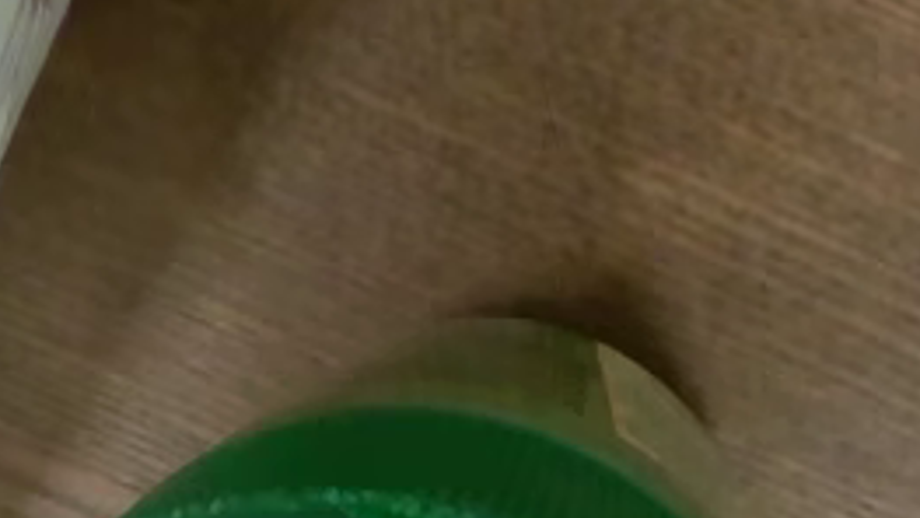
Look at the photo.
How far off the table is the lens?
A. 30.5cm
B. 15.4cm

B

